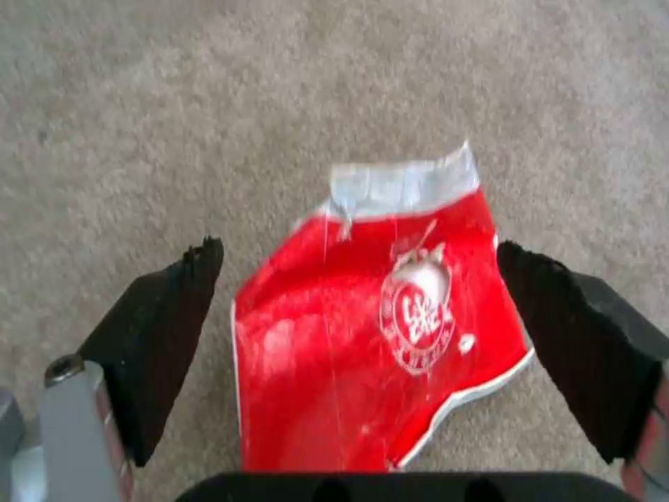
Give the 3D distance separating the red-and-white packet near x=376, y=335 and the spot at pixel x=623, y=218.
About 0.26 metres.
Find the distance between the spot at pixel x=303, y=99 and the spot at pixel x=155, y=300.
My estimate is 0.16 metres.
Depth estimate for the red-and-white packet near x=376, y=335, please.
Roughly 0.14 metres from the viewpoint.
